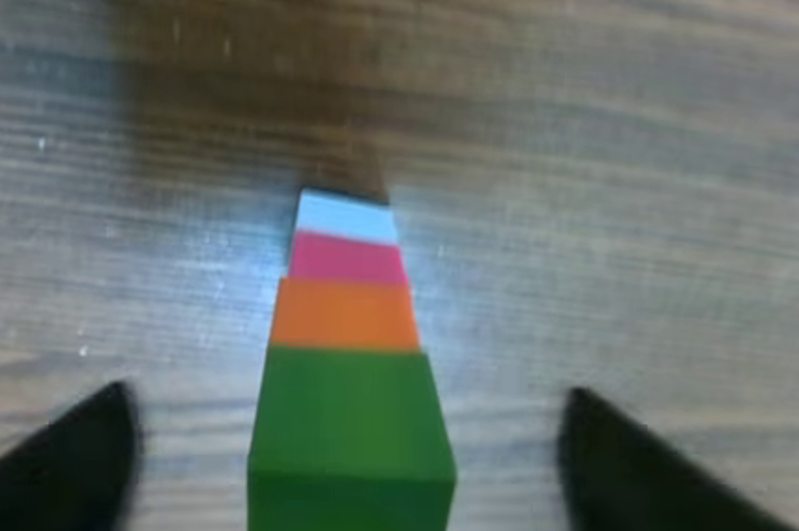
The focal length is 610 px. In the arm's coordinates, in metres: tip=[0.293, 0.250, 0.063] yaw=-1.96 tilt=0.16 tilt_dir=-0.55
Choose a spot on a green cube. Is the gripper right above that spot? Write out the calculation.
Green cube: at (348, 436)
Going straight down, the gripper lands at: (347, 416)
Error right in the image: about 0.000 m
Error up in the image: about 0.009 m (measured parallel to the ground, though from here the point appears below the landing spot)
Image right, in the arm's axes = (cos(yaw), sin(yaw)) = (cos(-1.96), sin(-1.96)) = (-0.379, -0.925)
Image up, in the arm's axes = (-sin(yaw), cos(yaw)) = (0.925, -0.379)
Move = error right * image right + error up * image up = 0.000 * (-0.379, -0.925) + 0.009 * (0.925, -0.379) = (0.008, -0.003) m
Target = tip + move = (0.293, 0.250) + (0.008, -0.003) = (0.301, 0.247) m
Length of the move = sqrt(0.008^2 + (-0.003)^2) = 0.009 m
Lined up (within 0.02 m)? 0.009 < 0.02, so yes
